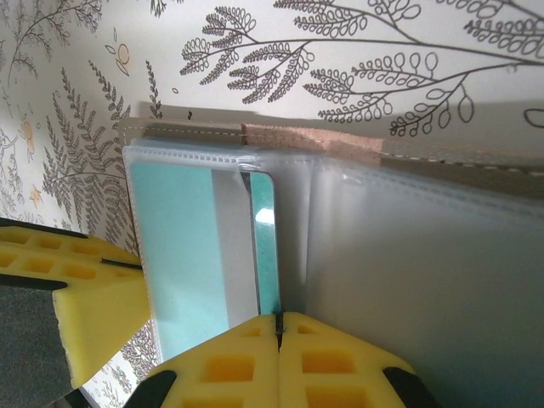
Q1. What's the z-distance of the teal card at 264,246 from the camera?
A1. About 8.7 centimetres

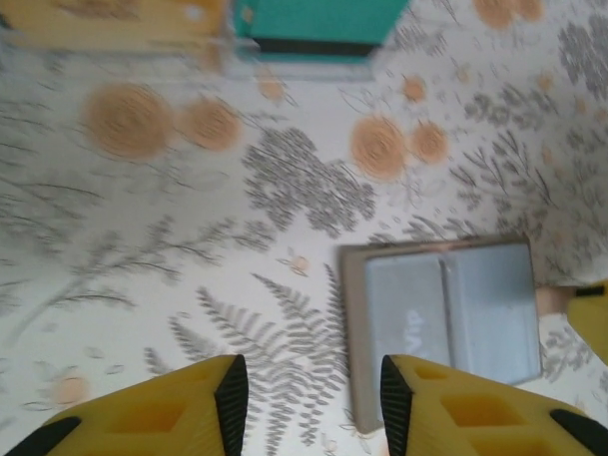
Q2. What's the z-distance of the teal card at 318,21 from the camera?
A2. About 20.5 centimetres

